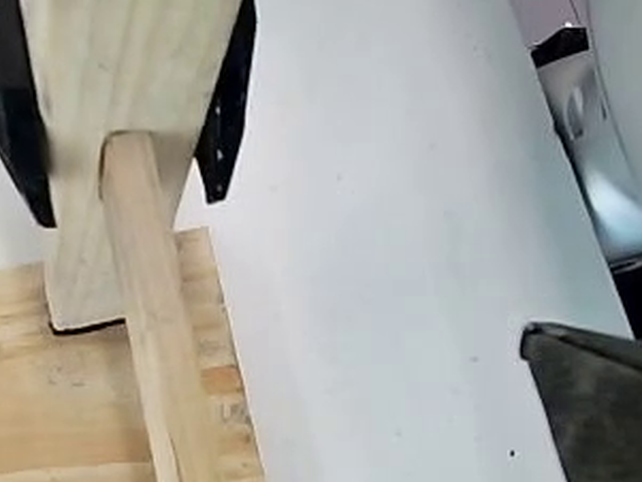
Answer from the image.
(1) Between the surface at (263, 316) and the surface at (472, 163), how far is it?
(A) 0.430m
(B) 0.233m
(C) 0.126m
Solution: C
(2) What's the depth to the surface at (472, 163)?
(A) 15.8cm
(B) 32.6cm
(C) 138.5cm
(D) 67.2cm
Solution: B
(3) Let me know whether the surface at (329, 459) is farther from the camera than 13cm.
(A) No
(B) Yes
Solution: B
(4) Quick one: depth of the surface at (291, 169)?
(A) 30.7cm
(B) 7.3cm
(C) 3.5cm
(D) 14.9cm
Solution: A
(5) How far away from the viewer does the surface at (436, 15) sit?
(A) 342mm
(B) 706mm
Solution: A
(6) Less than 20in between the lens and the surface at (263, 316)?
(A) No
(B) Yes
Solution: B
